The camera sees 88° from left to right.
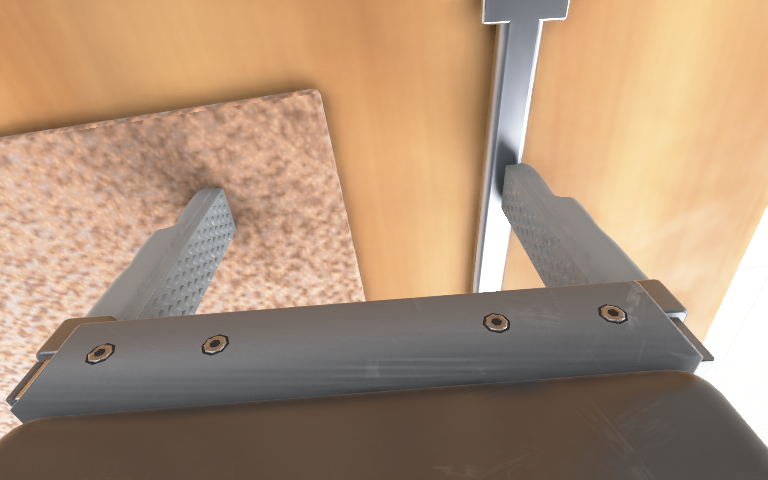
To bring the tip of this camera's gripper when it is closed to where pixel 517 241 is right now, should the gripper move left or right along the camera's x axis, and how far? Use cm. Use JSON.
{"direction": "right", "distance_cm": 7.0}

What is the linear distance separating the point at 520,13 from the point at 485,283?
113 mm

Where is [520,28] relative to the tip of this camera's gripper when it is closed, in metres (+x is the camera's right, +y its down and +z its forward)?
(0.051, -0.052, -0.033)

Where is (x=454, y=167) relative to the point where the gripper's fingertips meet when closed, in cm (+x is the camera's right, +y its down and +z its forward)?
(3.6, -1.3, 0.2)

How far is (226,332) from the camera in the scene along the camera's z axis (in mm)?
74

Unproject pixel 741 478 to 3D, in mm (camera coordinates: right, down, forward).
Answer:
(42, 28, 48)

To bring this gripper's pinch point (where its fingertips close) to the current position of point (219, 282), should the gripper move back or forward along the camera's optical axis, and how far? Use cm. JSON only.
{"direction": "forward", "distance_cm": 2.2}

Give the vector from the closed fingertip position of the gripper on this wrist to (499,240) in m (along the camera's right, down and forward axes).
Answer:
(0.058, 0.017, 0.014)

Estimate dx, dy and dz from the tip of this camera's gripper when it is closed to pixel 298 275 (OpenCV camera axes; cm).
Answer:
(-3.2, 3.3, 2.2)

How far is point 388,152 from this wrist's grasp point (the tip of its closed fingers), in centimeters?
2.0

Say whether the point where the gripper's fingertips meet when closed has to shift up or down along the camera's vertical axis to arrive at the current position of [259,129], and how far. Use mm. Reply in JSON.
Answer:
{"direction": "up", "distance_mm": 23}

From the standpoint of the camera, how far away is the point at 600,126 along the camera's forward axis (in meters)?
0.16

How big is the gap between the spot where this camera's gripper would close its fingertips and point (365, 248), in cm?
3.1

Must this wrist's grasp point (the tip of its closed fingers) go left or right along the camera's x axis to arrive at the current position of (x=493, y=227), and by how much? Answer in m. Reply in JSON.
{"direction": "right", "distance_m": 0.055}

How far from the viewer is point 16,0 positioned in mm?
125

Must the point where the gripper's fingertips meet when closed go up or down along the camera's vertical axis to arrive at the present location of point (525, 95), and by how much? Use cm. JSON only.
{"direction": "up", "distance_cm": 3.4}

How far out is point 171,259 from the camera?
11.8 centimetres

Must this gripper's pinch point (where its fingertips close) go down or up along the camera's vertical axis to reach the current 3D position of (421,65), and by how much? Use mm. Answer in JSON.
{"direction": "up", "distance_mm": 45}
